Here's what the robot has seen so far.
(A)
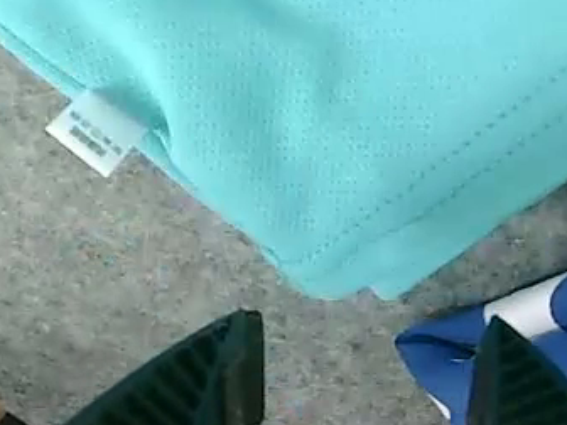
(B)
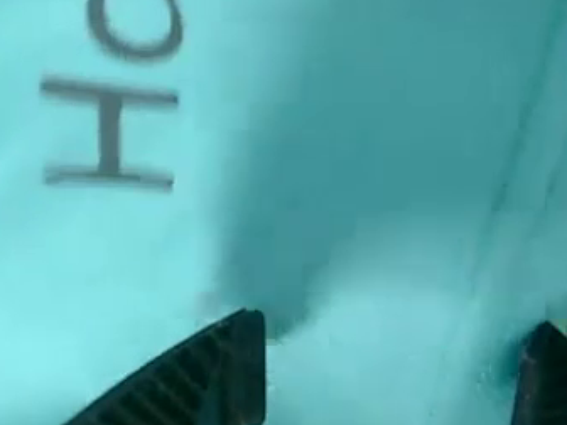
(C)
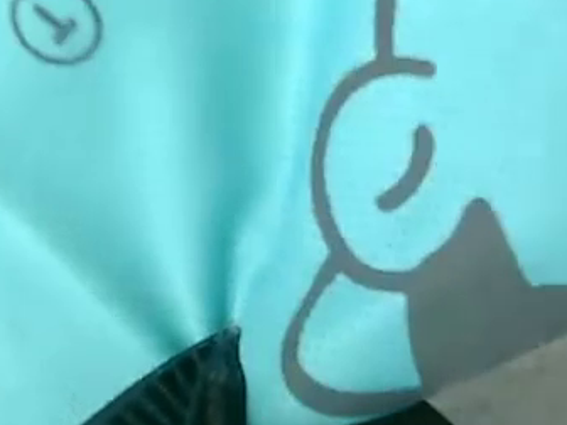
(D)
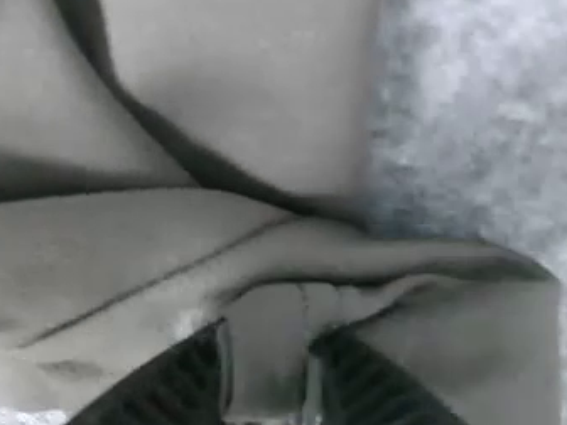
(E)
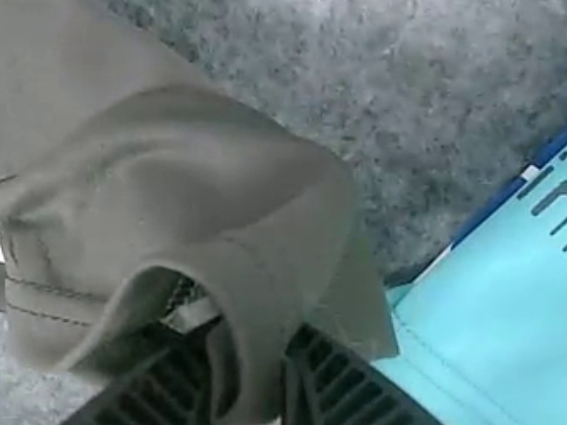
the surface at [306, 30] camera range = 21.9 cm
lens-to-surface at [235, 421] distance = 11.9 cm
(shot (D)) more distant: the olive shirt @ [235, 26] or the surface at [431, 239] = The surface at [431, 239]
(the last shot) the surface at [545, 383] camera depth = 21.5 cm
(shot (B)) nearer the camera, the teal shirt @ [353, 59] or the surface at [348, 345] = The teal shirt @ [353, 59]
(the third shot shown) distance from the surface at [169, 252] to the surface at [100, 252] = 1.3 cm
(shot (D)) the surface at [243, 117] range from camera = 12.2 cm
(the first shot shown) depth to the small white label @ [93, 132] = 16.5 cm
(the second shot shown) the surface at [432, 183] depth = 10.9 cm
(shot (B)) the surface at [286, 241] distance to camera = 11.7 cm
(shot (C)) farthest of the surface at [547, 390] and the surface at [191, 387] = The surface at [547, 390]
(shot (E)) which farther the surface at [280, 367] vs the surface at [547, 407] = The surface at [547, 407]
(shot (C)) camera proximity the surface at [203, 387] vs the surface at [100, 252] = The surface at [203, 387]
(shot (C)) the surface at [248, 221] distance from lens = 13.0 cm
